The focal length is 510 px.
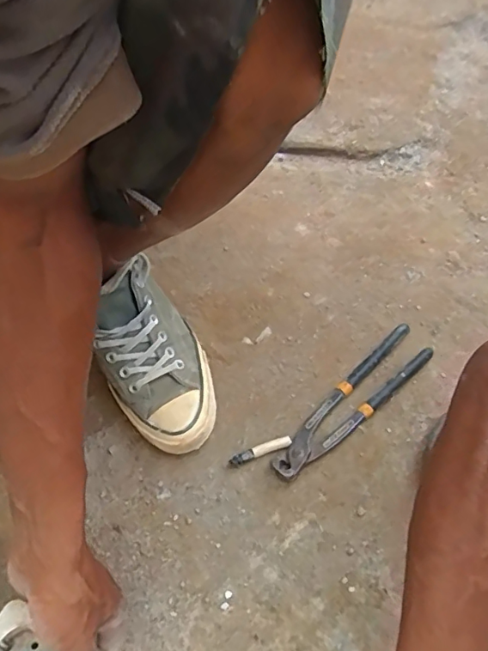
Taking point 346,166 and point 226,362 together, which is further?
point 346,166

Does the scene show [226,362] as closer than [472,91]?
Yes

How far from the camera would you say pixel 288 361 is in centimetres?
57.4

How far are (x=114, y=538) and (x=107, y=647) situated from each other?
10.2 cm

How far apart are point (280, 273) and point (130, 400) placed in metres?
0.241

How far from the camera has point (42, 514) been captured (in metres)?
0.340

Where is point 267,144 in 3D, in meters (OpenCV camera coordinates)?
(0.012, -0.092, 0.261)

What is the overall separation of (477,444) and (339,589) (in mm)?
272

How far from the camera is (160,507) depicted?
0.497 meters

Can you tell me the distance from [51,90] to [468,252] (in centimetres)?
58.2

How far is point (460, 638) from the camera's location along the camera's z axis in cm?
26.3

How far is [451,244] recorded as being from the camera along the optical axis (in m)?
0.659

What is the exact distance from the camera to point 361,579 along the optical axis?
475 millimetres

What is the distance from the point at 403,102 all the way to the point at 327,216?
262 mm

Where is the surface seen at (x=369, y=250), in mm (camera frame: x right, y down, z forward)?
(159, -96, 650)

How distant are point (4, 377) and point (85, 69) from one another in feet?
0.634

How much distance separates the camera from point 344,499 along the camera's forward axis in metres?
0.507

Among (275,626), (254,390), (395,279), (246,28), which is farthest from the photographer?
(395,279)

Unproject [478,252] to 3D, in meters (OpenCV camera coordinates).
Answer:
(0.308, -0.096, 0.668)

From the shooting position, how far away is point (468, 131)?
796 millimetres

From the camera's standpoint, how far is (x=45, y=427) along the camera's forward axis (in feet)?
1.079

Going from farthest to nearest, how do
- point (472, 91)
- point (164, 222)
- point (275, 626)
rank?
point (472, 91) > point (275, 626) > point (164, 222)

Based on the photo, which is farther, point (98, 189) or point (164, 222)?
point (164, 222)
